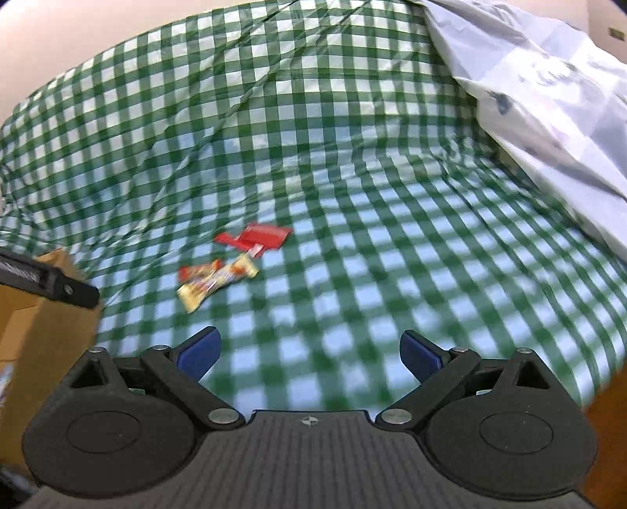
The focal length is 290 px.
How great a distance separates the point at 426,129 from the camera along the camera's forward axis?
2.084 feet

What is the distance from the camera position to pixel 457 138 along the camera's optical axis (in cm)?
65.0

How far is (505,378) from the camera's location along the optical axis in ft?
0.212

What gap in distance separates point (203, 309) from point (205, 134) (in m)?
0.381

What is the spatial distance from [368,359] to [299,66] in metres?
0.585

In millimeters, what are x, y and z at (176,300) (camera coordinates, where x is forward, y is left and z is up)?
(411, 207, -59)

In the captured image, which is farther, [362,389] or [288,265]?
[288,265]

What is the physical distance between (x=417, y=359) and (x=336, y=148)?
0.587 meters

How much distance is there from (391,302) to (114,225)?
61.9cm

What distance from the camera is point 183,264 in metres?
0.468

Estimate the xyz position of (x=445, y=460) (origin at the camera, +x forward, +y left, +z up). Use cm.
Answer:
(4.0, -2.4, -3.6)

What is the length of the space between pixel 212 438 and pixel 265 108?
630mm

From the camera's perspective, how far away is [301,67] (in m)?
0.533

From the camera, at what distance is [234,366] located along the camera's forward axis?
0.323m

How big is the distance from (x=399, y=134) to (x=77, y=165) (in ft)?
2.552

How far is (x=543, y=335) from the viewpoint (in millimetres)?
291

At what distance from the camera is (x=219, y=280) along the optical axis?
1.361 ft

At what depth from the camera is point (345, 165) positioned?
0.617 meters

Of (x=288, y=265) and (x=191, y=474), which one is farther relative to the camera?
(x=288, y=265)

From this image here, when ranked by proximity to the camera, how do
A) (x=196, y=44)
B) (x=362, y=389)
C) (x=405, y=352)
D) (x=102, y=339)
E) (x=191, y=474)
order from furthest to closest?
(x=196, y=44) → (x=102, y=339) → (x=362, y=389) → (x=405, y=352) → (x=191, y=474)

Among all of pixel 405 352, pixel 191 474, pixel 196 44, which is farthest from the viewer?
pixel 196 44

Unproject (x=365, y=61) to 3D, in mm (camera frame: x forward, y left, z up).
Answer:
(551, -124, 463)
